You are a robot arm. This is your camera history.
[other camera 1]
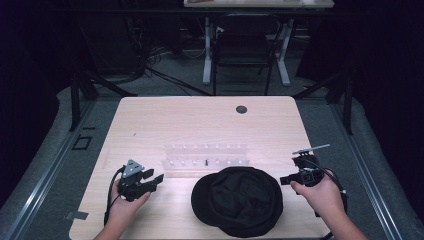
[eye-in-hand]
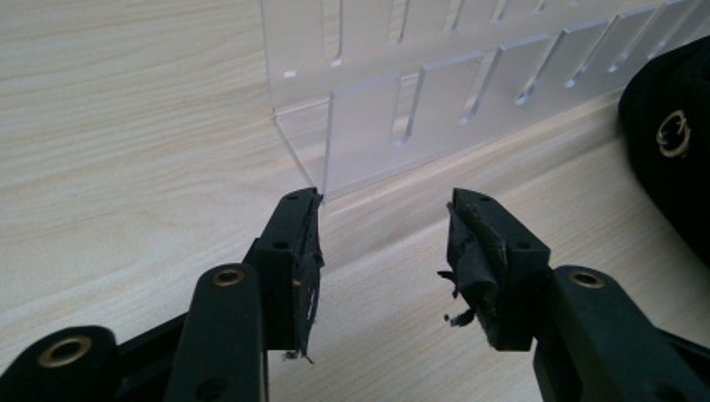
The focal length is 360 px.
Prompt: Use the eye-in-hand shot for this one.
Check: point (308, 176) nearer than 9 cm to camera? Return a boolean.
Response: False

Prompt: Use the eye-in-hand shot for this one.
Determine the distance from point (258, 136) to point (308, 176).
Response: 3.9 cm.

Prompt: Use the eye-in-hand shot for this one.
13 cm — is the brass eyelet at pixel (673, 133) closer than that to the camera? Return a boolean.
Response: False

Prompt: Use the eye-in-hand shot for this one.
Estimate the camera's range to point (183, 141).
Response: 19.3 cm.

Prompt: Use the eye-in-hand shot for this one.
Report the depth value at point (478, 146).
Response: 21.2 cm.

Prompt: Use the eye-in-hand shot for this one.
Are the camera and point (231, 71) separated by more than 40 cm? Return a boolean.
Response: False

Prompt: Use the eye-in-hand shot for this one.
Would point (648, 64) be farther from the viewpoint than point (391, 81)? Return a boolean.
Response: True

